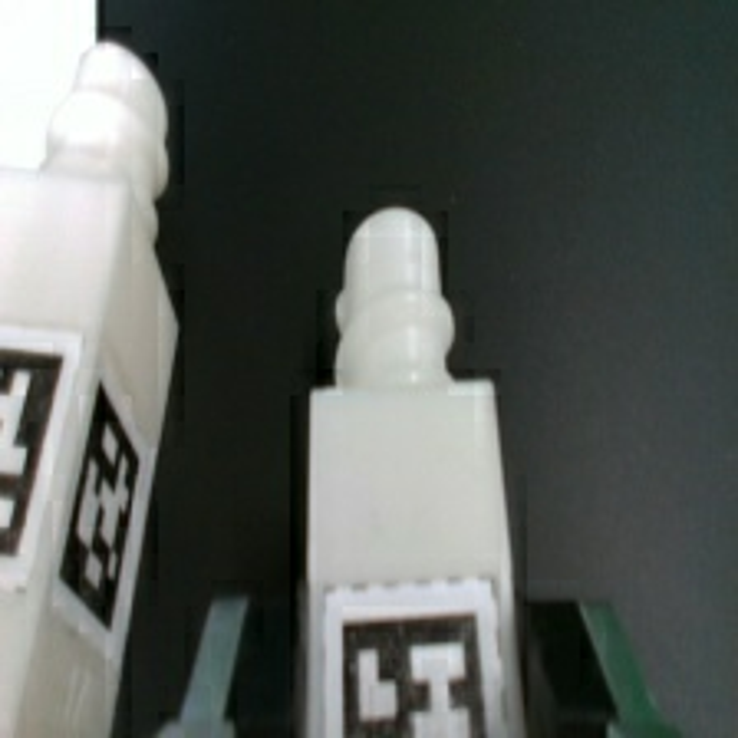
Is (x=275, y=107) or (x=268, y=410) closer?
(x=268, y=410)

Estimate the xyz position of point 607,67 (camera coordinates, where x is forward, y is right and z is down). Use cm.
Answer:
(14.8, 6.6, -4.7)

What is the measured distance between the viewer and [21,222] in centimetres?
9.4

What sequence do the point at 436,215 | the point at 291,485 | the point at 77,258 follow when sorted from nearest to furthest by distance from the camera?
the point at 77,258
the point at 291,485
the point at 436,215

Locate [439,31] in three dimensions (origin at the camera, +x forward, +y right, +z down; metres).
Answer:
(0.152, 0.019, -0.054)

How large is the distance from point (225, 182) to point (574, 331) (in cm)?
9.0

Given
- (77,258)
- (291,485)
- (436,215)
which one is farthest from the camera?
(436,215)

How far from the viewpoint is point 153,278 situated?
0.350ft

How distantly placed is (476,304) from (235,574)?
0.07 meters

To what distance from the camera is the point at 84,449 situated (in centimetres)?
8.7

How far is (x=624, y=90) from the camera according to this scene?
0.477 feet

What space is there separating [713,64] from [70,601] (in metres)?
0.17

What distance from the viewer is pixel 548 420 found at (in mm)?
118

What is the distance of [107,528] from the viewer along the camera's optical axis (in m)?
0.09

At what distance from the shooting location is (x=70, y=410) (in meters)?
0.09

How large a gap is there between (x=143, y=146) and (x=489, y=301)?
0.08 meters

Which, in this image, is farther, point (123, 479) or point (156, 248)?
point (156, 248)

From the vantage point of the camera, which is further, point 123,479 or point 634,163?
point 634,163

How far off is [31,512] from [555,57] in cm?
13.9

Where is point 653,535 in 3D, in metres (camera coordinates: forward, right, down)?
(0.110, 0.059, 0.020)

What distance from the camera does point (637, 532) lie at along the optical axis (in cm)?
11.0

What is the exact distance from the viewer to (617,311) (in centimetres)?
12.6

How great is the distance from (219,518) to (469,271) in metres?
0.07
